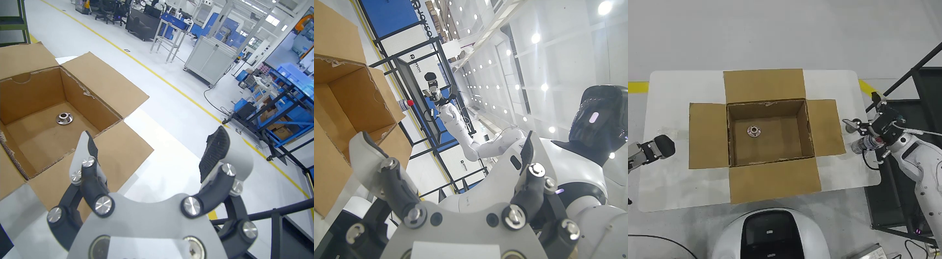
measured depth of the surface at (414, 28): 2.5m
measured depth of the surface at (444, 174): 3.6m
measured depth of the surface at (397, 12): 2.4m
